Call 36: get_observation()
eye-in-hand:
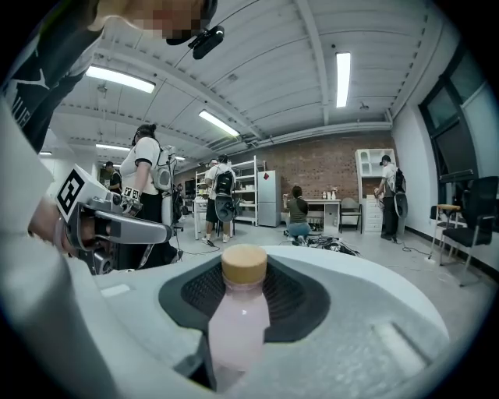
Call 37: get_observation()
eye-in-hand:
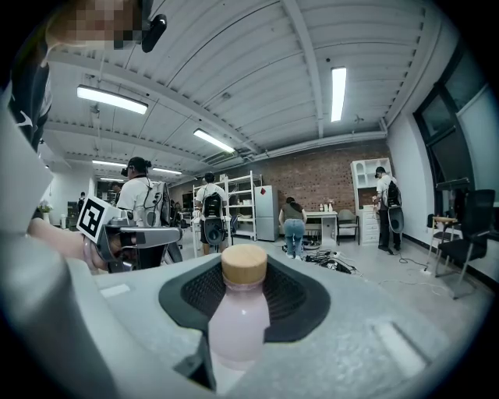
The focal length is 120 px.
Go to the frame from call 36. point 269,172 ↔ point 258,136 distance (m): 1.26
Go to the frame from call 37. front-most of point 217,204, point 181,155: point 217,204
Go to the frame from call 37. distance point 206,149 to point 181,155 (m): 0.87
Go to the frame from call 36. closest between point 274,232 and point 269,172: point 274,232
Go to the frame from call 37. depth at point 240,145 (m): 3.45
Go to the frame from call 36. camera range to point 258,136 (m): 3.36
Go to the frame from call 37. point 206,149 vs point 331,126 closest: point 331,126
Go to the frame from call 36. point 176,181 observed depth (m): 5.57
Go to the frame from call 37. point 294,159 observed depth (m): 3.27
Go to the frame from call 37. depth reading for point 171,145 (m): 3.01
